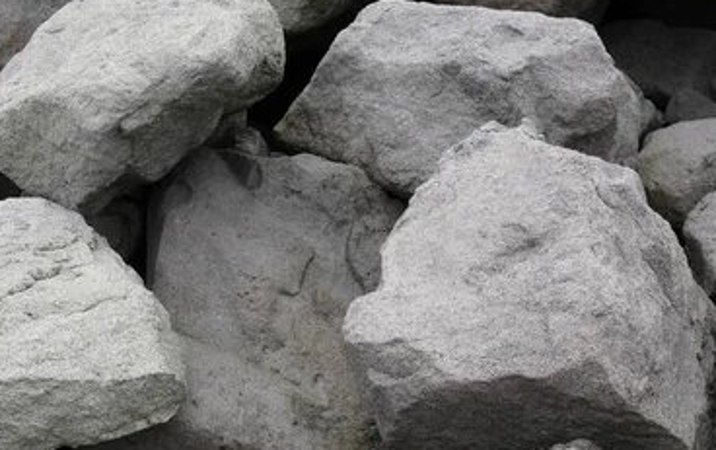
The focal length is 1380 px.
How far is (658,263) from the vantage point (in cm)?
229

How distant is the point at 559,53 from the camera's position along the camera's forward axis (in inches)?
105

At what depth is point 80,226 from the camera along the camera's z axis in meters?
2.55

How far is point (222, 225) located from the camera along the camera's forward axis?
269 cm

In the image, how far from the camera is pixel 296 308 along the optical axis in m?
2.60

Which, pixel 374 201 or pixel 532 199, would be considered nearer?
pixel 532 199

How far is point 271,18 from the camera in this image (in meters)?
2.70

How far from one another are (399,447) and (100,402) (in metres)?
0.48

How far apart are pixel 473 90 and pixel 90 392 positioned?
0.99 metres

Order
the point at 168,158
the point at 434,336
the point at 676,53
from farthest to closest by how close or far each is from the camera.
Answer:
1. the point at 676,53
2. the point at 168,158
3. the point at 434,336

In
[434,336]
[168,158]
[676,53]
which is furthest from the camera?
[676,53]

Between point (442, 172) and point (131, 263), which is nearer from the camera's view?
point (442, 172)

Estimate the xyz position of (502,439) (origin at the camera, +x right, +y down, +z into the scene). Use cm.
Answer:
(22, 33, 212)

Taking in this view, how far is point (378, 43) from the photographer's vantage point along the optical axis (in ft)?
9.18

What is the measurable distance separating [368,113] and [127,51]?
1.67 feet

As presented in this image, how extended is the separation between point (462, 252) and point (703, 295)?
1.65 feet

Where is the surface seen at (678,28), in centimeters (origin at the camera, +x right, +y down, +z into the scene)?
(82, -50, 353)

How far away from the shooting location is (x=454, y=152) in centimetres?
244

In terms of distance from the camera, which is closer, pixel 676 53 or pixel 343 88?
pixel 343 88

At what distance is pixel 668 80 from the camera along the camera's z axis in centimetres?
347

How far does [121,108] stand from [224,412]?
57cm

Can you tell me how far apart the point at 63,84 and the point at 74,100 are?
6 cm

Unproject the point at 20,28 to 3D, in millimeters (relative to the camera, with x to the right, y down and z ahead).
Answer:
(-782, -455, 3218)
